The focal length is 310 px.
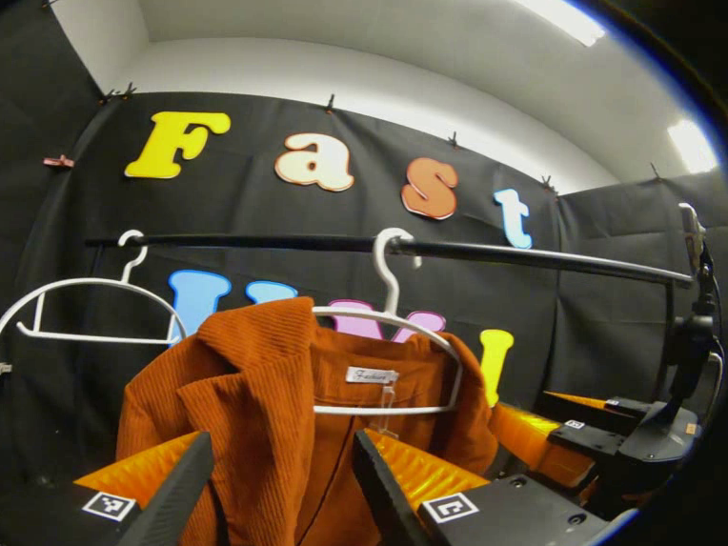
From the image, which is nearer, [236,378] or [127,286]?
[236,378]

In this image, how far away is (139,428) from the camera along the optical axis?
13.5 centimetres

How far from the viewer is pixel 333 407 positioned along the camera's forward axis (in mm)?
237

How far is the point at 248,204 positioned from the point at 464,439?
30.29 inches

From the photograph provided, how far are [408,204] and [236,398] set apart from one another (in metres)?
0.875

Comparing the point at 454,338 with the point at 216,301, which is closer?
the point at 454,338

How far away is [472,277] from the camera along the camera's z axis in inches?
36.34

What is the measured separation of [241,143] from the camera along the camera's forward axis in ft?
2.667

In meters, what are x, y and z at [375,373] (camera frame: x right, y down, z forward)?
(0.015, 0.108, 0.281)

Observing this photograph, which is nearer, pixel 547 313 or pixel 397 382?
pixel 397 382

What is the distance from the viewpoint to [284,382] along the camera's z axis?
178mm

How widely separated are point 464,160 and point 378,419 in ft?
3.638

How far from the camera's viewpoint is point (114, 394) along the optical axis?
0.519 metres

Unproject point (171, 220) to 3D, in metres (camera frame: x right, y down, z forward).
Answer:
(-0.503, -0.171, 0.684)

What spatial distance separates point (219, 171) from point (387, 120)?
0.697 m

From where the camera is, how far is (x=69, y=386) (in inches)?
18.83

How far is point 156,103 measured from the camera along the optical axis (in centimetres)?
76.4
